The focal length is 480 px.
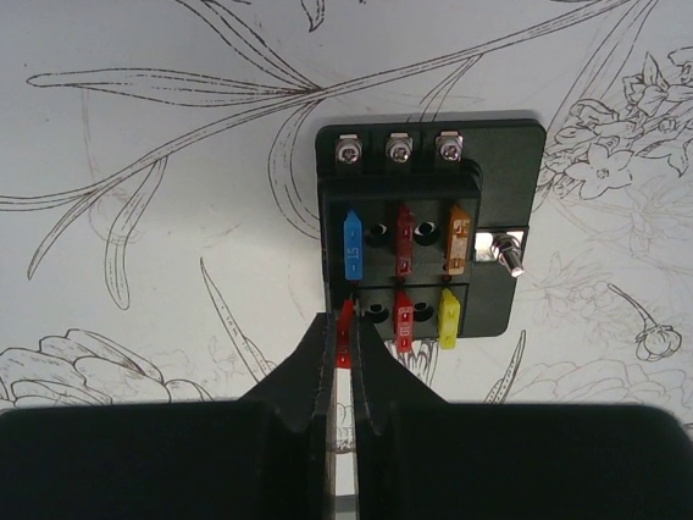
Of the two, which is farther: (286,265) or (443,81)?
(286,265)

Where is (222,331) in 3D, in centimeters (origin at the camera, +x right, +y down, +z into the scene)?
(-4.9, 2.8, 19.0)

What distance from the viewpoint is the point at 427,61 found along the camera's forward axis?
0.14 m

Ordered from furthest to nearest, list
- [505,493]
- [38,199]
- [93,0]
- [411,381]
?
[38,199] → [93,0] → [411,381] → [505,493]

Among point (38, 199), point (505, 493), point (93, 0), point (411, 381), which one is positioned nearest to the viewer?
point (505, 493)

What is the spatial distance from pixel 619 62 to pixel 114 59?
0.474 feet

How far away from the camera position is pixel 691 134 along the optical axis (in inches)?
5.93

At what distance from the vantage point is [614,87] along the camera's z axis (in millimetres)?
142

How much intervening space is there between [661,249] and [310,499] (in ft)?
0.56

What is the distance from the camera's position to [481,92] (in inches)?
5.57

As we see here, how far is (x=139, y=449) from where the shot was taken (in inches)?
1.29

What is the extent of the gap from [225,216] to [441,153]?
0.07m

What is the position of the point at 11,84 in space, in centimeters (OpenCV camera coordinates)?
(-9.6, -5.0, 13.7)

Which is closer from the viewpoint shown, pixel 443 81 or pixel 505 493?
pixel 505 493

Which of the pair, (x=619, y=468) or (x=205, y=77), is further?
(x=205, y=77)

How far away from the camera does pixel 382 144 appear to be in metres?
0.14

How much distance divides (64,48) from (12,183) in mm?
50

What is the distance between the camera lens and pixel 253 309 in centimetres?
18.4

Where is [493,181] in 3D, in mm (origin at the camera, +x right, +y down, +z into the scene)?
(47, -25, 152)

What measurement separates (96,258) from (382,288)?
10.2 centimetres

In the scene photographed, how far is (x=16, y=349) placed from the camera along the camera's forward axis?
0.630 feet

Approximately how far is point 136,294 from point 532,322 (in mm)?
155

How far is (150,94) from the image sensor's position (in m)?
0.14
